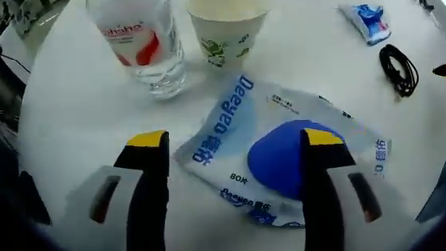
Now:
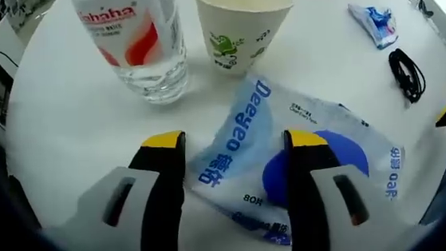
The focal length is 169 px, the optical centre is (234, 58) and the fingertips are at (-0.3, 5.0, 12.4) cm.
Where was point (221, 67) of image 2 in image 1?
[213, 65]
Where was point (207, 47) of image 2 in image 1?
[201, 49]
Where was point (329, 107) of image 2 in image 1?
[310, 99]
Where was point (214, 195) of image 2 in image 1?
[205, 173]
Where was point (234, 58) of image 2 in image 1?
[222, 58]
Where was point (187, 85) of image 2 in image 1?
[186, 80]
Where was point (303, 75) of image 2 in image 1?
[290, 71]
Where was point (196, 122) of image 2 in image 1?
[192, 110]
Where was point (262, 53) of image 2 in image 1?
[247, 52]
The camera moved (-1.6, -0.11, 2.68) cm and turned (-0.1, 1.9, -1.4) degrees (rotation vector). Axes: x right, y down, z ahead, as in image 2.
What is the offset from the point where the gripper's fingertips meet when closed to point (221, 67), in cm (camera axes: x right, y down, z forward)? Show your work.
Match in image 1: (213, 65)
Lens distortion: small
Without the rotation = (213, 65) rotated by (0.1, -1.9, 1.4) degrees = (207, 64)
Disparity in x = 207 - 221 = -14 px
Pixels from centre = 207 - 234 = -27 px
Depth = (focal length * move right - pixels from centre * move ahead) / disparity = (169 * (-1.6) - (-27) * 2.68) / (-14) = (-270.4 - (-72.36)) / (-14) = -198.04 / (-14) = 14.1 cm
Right of the camera = (x - centre x) * depth / focal length = (221 - 234) * 14.1 / 169 = -1.1 cm
Down from the camera = (y - centre y) * depth / focal length = (67 - 58) * 14.1 / 169 = 0.8 cm
From the fingertips = (right, down, depth) - fingertips = (-1.1, 0.8, 14.1) - (-0.3, 5.0, 12.4) = (-0.8, -4.2, 1.7) cm
Between the fingers? no
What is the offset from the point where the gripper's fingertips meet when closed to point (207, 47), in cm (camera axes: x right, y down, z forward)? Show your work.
Match in image 1: (201, 49)
Lens distortion: small
Without the rotation = (201, 49) rotated by (0.1, -1.9, 1.4) degrees = (195, 48)
Disparity in x = 195 - 207 = -12 px
Pixels from centre = 195 - 234 = -39 px
Depth = (focal length * move right - pixels from centre * move ahead) / disparity = (169 * (-1.6) - (-39) * 2.68) / (-12) = (-270.4 - (-104.52)) / (-12) = -165.88 / (-12) = 13.8 cm
Right of the camera = (x - centre x) * depth / focal length = (207 - 234) * 13.8 / 169 = -2.2 cm
Down from the camera = (y - centre y) * depth / focal length = (47 - 58) * 13.8 / 169 = -0.9 cm
From the fingertips = (right, down, depth) - fingertips = (-2.2, -0.9, 13.8) - (-0.3, 5.0, 12.4) = (-1.9, -5.9, 1.4) cm
Between the fingers? no
